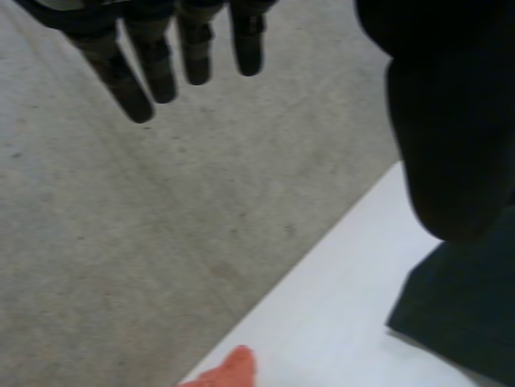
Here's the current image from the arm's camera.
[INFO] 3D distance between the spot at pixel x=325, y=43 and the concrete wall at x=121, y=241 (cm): 71.2
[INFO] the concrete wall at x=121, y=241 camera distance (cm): 57.7
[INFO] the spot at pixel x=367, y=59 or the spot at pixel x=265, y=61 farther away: spot at pixel x=367, y=59
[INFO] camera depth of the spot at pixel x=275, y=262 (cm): 71.8
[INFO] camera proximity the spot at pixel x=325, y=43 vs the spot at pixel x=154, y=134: spot at pixel x=154, y=134
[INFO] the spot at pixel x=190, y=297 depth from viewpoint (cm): 62.2
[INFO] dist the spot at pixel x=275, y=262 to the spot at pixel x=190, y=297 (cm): 20.3
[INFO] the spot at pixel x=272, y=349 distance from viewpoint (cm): 49.0
